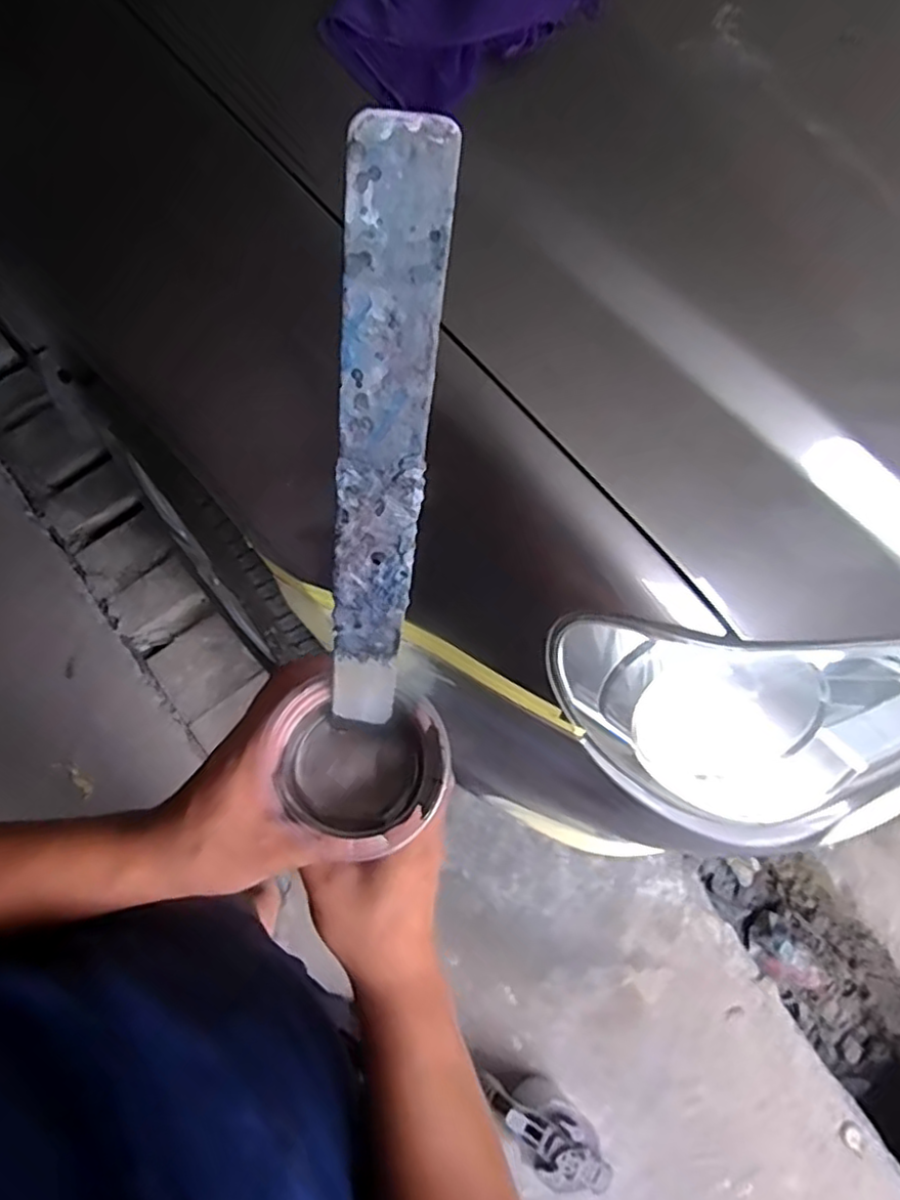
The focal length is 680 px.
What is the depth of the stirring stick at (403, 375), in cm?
27.1
